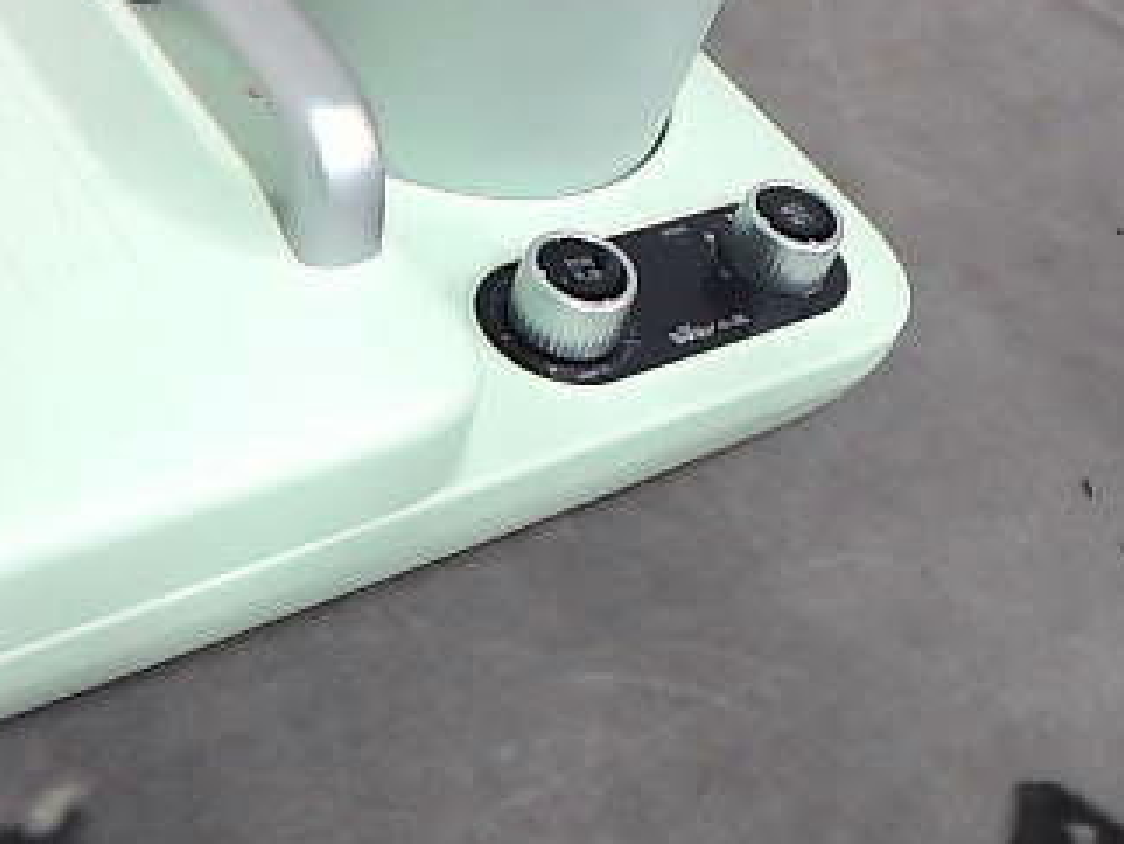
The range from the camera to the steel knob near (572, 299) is 17in.
